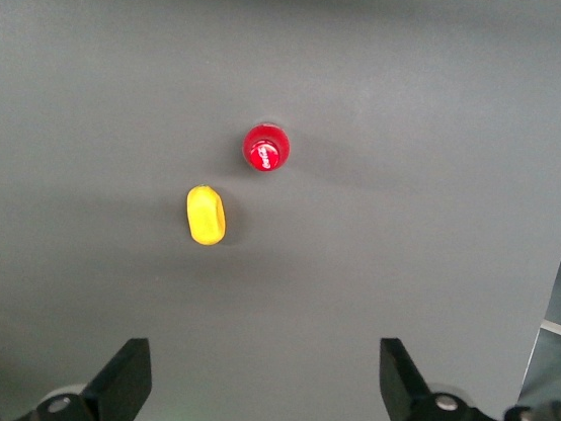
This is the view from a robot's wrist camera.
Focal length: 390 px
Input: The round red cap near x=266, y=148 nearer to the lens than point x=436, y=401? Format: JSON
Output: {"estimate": false}
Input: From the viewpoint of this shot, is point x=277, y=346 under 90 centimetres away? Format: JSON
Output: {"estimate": true}
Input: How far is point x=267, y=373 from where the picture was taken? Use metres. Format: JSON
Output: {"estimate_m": 0.625}
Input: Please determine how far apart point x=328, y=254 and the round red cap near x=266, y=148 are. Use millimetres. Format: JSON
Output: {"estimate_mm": 263}
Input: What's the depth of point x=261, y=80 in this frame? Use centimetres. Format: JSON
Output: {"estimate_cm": 51.0}
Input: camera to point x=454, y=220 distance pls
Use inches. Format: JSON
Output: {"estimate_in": 22.3}
